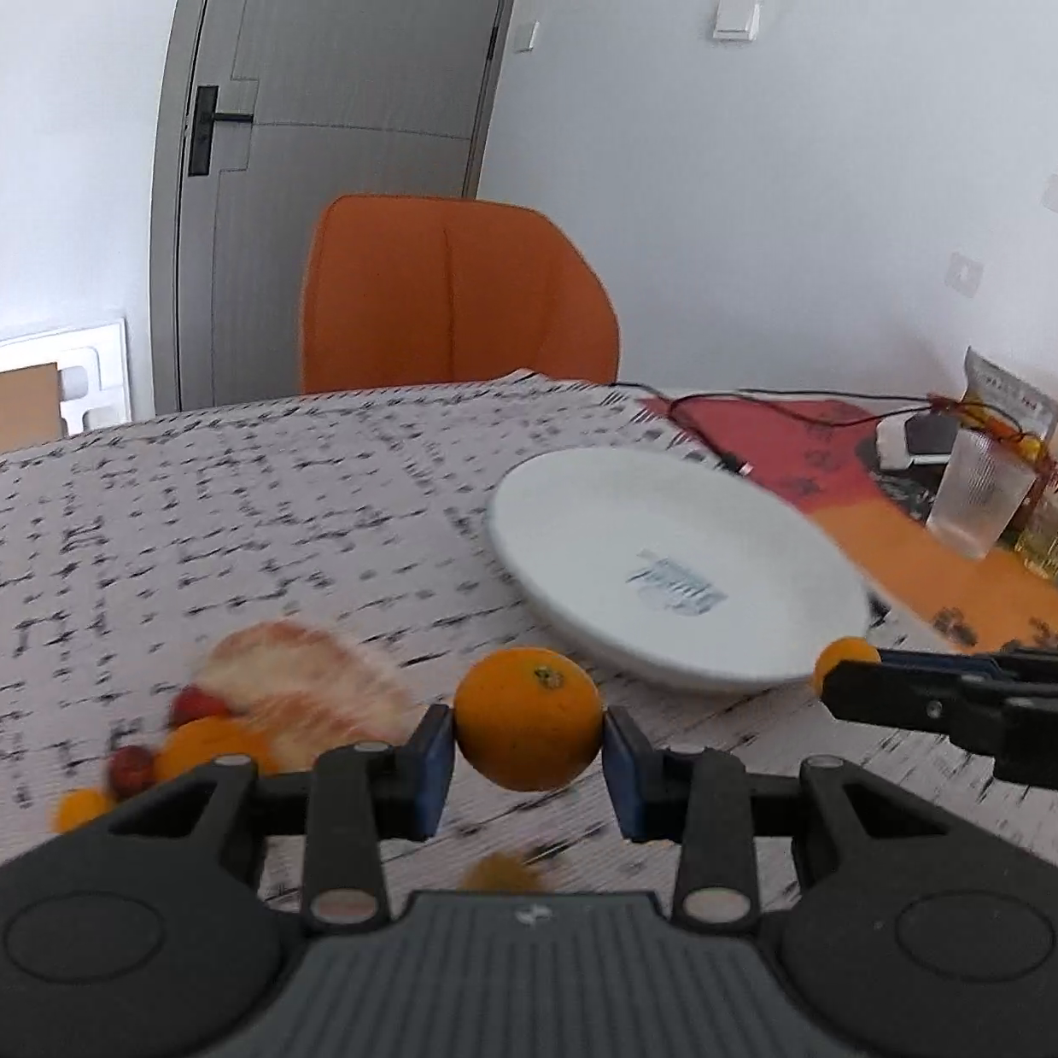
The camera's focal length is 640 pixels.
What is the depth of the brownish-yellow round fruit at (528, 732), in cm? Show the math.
Physical size: about 3.4 cm
Endpoints: (528, 647), (528, 791)
Apparent size = 791 - 647 = 144 px
Depth = focal length * physical size / apparent size = 640 * 3.4 / 144 = 15.1 cm
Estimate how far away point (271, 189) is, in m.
1.28
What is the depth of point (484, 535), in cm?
35.6
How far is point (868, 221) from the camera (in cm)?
75.4
